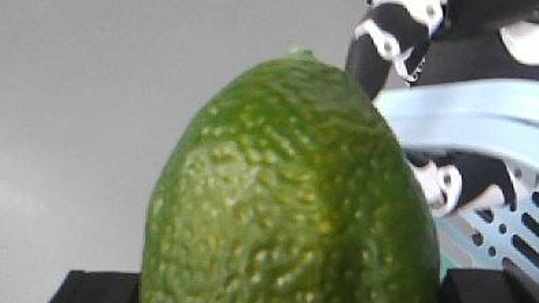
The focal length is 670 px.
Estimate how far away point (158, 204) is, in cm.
12.0
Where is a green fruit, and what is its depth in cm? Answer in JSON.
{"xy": [288, 287], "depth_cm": 10.7}
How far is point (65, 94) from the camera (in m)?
2.009
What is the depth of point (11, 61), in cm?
226.0
